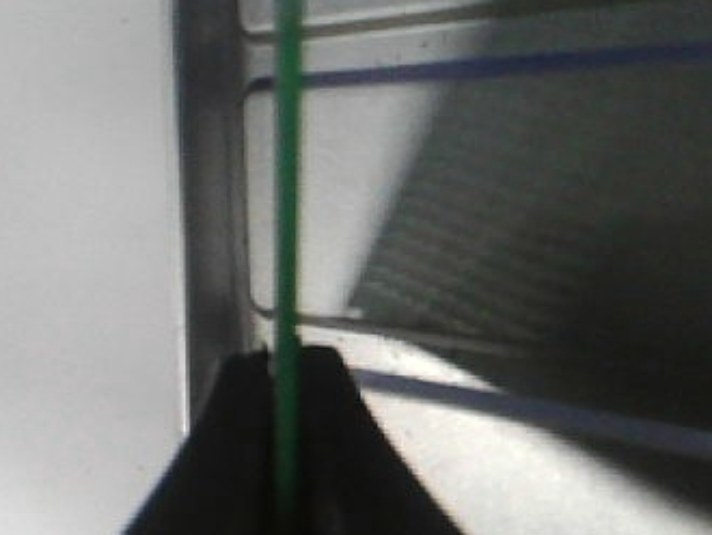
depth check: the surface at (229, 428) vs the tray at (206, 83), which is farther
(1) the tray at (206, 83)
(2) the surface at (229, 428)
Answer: 1
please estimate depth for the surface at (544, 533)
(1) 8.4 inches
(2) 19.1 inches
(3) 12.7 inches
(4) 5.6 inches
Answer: 4
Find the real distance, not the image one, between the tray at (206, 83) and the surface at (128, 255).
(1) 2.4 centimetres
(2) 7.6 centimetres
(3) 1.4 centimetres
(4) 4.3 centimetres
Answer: 4
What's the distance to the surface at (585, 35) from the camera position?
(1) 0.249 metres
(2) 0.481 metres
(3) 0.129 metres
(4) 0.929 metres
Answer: 3
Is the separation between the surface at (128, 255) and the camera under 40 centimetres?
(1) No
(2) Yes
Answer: 2
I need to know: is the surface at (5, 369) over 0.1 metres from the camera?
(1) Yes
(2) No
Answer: 1
